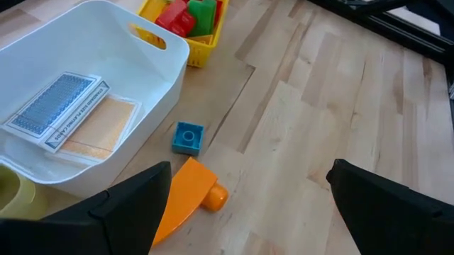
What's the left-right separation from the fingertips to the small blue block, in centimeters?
left: 5.9
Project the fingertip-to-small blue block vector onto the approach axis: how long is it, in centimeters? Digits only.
15.9
